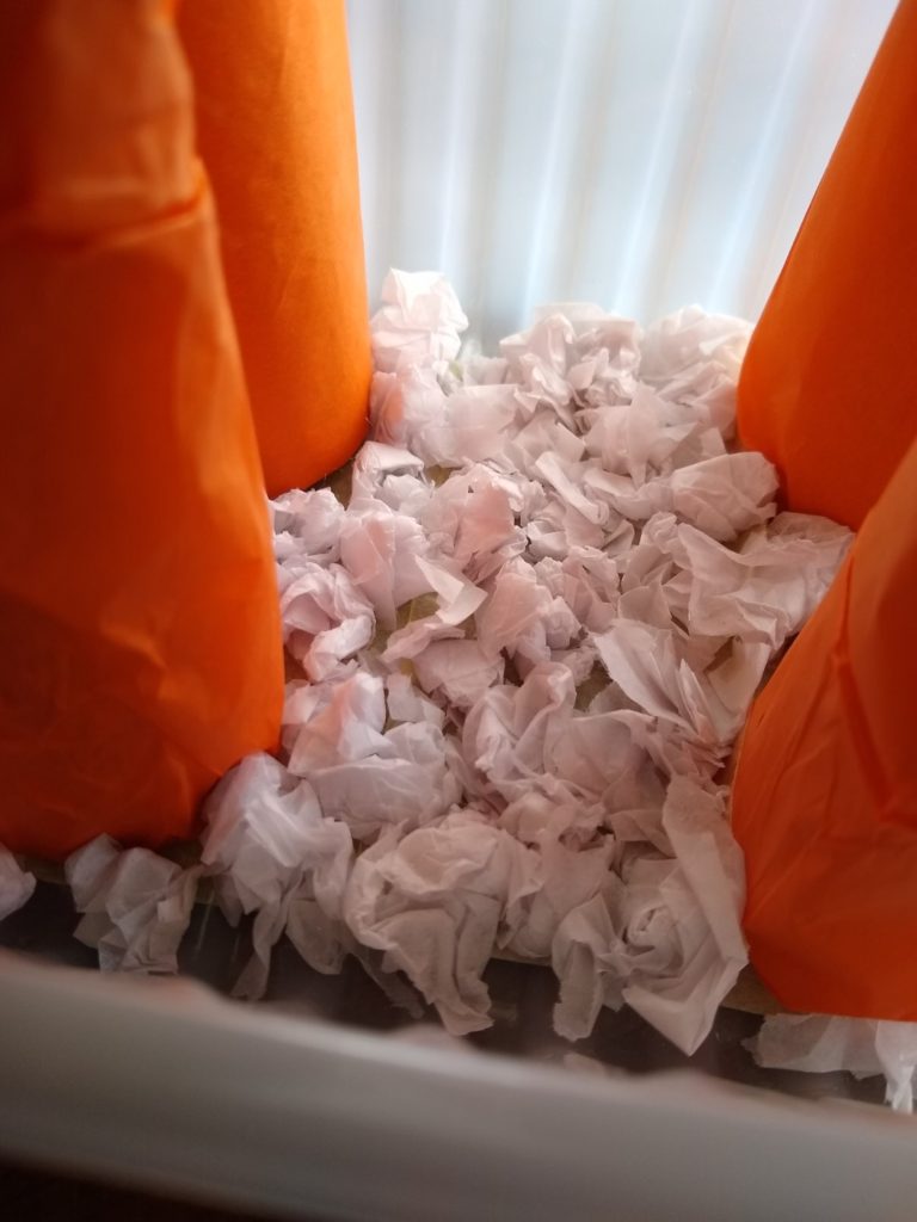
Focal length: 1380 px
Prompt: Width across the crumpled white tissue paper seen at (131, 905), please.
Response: 1.4 inches

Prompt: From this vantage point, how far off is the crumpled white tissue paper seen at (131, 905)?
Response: 14.0 inches

